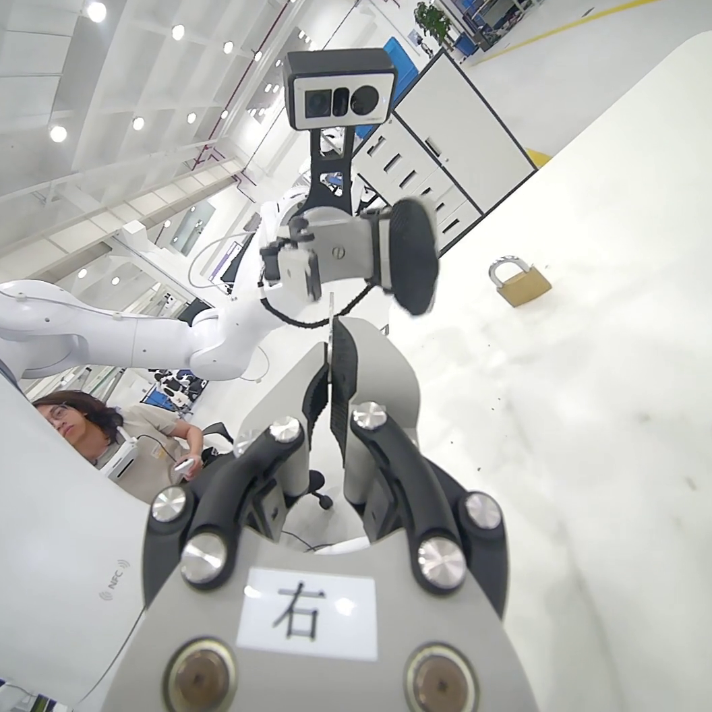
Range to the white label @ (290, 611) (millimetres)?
49mm
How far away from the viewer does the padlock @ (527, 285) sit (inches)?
13.0in
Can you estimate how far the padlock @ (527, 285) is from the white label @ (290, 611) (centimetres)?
37.7cm
